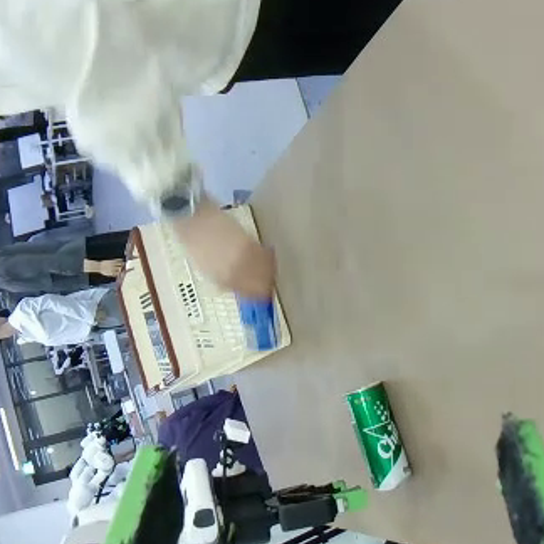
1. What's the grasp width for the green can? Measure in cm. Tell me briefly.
5.4 cm
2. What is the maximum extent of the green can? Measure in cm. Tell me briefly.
Around 13.6 cm, longest side.
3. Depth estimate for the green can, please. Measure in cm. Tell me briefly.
I'd say 74.8 cm.
